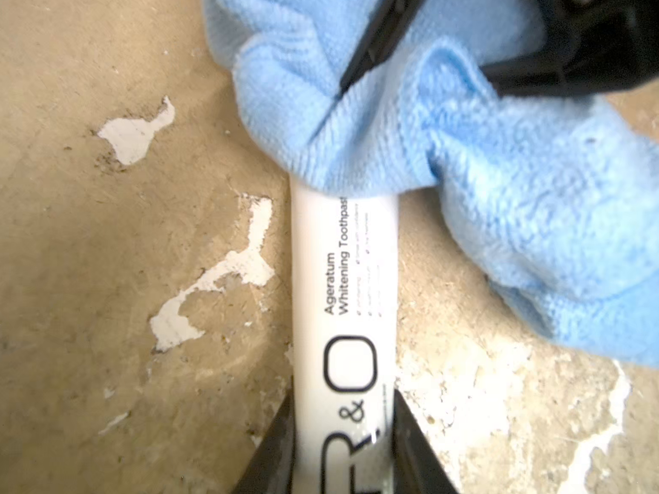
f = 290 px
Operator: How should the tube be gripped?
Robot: Grip it gently across its narrow sides, without squeezing hard enough to push out the contents.
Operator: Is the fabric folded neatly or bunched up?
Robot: The fabric is bunched up and wrinkled.
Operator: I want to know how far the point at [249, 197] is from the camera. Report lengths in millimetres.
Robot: 116 mm.
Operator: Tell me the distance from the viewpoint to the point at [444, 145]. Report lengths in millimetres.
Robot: 75 mm.
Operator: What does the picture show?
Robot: A white tube with black lettering lies on a worn, tan surface with pale chipped patches, partly covered by a light blue cloth, with black gripper parts at the top and bottom.
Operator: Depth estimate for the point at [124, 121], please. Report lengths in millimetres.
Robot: 121 mm.
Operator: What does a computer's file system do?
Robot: It organizes how files are stored, named and found on a storage device.
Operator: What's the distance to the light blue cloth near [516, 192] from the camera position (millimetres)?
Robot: 72 mm.
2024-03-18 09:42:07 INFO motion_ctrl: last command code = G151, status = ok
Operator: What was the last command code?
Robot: G151
